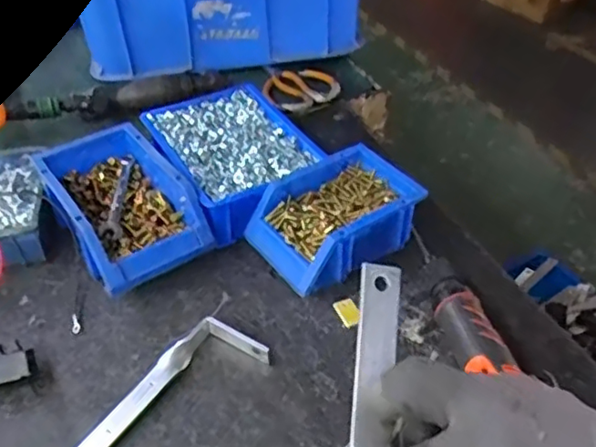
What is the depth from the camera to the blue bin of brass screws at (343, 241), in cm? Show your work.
Edges: (263, 257), (410, 177)
True size across the view: about 16.7 cm
Apparent size = sqrt((410 - 263)^2 + (257 - 177)^2) = 167 px
Focal length: about 610 px
Depth = focal length * true size / apparent size = 610 * 16.7 / 167 = 61.0 cm
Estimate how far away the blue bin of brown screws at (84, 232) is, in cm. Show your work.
Edges: (90, 135), (163, 273)
True size across the view: about 16.0 cm
Apparent size = sqrt((163 - 90)^2 + (273 - 135)^2) = 156 px
Depth = focal length * true size / apparent size = 610 * 16.0 / 156 = 62.6 cm
